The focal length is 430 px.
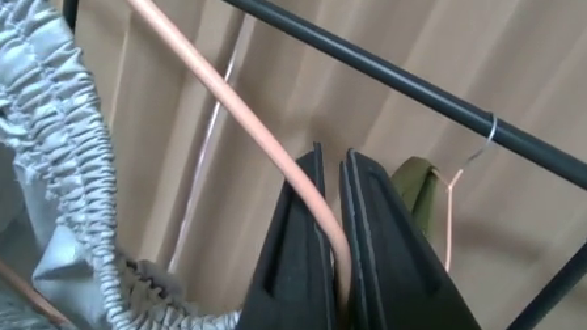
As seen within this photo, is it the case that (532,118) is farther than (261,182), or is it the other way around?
(261,182)

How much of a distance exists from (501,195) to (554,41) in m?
0.25

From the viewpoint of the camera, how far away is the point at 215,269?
1.02 metres

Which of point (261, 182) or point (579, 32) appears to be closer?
point (579, 32)

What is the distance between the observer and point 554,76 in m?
0.60

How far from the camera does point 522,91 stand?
2.050 feet

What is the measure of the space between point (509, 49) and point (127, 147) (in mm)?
726

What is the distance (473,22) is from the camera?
62.3 cm

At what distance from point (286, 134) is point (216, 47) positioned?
0.20 meters

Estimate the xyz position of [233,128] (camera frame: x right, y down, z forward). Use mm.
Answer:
(-111, -67, 808)

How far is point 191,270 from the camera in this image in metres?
1.03

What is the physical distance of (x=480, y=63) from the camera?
2.073 feet

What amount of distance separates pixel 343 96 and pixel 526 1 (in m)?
0.30

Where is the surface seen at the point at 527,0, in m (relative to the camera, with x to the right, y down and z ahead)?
(0.322, -0.226, 0.587)

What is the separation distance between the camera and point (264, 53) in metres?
0.73

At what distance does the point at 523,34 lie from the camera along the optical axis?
23.75 inches

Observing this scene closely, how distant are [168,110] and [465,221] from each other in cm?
59.3

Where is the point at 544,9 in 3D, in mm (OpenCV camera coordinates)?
(343, -212, 582)

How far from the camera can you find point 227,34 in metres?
0.75

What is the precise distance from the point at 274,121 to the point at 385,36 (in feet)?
0.86
